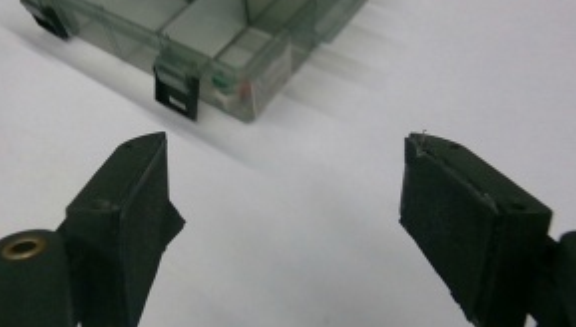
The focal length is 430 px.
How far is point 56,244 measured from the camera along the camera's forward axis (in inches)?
2.49

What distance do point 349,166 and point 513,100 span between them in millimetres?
94

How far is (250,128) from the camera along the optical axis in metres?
0.22

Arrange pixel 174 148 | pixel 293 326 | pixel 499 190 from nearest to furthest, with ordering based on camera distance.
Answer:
pixel 499 190 < pixel 293 326 < pixel 174 148

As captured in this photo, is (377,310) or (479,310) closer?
(479,310)

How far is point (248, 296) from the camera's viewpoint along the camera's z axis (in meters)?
0.18

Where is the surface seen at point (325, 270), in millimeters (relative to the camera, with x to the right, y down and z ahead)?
(15, 44, 183)

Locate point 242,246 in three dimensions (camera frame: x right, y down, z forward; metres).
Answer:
(-0.020, 0.036, 0.189)

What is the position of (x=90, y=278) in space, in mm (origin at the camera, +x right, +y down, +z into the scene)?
(-31, 18, 67)

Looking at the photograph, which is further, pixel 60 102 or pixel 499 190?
pixel 60 102

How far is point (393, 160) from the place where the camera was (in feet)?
0.69

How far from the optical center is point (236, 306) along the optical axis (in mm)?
176

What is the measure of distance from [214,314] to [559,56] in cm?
22.5

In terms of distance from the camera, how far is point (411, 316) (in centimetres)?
17.4

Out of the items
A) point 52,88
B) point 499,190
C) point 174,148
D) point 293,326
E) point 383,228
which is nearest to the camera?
point 499,190

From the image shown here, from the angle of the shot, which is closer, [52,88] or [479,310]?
[479,310]

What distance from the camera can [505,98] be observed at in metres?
0.23

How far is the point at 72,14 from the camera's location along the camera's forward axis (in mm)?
243

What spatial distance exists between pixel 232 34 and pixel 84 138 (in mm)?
103

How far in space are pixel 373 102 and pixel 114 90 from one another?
0.14 meters

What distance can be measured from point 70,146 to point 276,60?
0.12 m

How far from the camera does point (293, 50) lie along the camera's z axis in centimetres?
22.1
